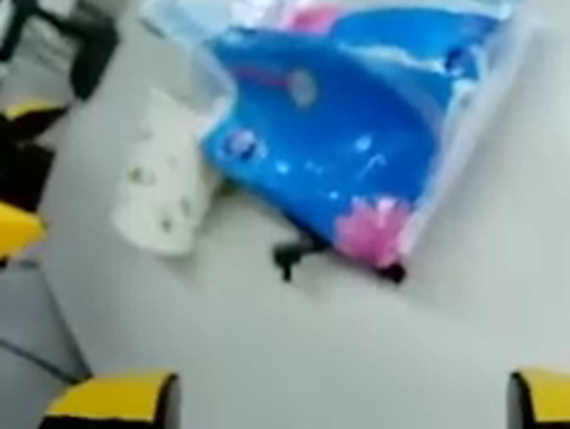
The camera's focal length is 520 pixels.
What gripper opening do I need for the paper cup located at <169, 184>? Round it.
Somewhere near 0.05m.
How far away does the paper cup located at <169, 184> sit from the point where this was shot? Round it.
The paper cup located at <169, 184> sits about 0.25m away.
